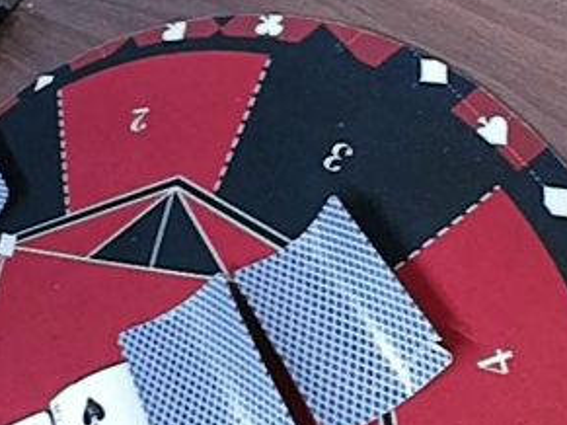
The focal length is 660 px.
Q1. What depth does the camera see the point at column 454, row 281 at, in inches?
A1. about 10.2 inches

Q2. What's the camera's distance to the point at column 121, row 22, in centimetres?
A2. about 38.5 centimetres

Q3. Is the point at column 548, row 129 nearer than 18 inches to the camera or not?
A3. yes

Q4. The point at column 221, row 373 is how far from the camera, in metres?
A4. about 0.272 metres

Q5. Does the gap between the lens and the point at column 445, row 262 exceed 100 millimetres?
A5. yes

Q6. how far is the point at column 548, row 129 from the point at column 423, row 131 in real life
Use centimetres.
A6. about 5.5 centimetres

